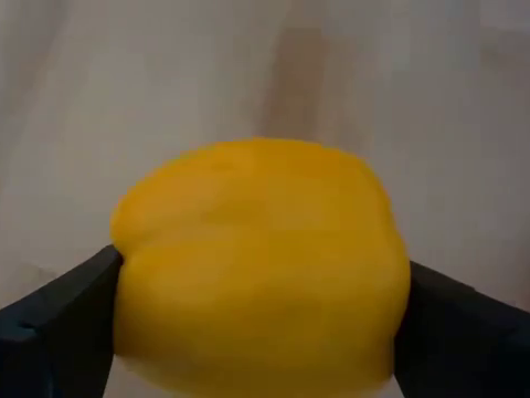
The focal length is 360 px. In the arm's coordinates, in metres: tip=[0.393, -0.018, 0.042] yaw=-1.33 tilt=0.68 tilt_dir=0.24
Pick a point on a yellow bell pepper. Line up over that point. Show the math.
Yellow bell pepper: pixel (261, 265)
Where the gripper would land: (250, 265)
Gap right in the image ≈ 0.000 m
Gap up in the image ≈ -0.005 m
Image right, in the arm's axes = (cos(yaw), sin(yaw)) = (cos(-1.33), sin(-1.33)) = (0.238, -0.971)
Image up, in the arm's axes = (-sin(yaw), cos(yaw)) = (0.971, 0.238)
Move = gap right × image right + gap up × image up = 0.000 × (0.238, -0.971) + (-0.005) × (0.971, 0.238) = (-0.005, -0.001) m
New position = tip + move = (0.393, -0.018) + (-0.005, -0.001) = (0.388, -0.019) m
Length of the move = √((-0.005)² + (-0.001)²) = 0.005 m
Lined up before moving (within 0.02 m)? 0.005 < 0.02, so yes
